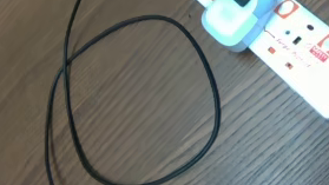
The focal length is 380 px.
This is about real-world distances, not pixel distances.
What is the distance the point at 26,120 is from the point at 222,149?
27.1 cm

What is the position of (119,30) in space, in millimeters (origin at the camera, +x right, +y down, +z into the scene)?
(-56, -79, 477)

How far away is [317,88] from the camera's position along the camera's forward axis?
0.34 meters

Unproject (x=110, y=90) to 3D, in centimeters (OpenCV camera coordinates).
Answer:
(-6.5, -0.4, 46.8)

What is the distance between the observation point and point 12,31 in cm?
56.1

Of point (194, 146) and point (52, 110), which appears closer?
point (194, 146)

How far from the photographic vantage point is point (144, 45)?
0.46 meters

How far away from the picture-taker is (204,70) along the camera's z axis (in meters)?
0.42

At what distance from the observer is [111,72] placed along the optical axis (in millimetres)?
471

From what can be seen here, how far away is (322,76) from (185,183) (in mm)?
174

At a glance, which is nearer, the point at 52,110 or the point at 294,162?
the point at 294,162

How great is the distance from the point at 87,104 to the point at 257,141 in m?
0.21

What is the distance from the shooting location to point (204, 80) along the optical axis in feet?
1.36

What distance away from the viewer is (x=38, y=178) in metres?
0.49

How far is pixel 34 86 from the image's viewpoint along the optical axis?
522 millimetres

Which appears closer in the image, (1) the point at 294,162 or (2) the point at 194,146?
(1) the point at 294,162

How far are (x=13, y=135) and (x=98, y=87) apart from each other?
0.14 metres

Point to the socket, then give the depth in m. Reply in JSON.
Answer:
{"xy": [288, 41], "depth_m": 0.356}
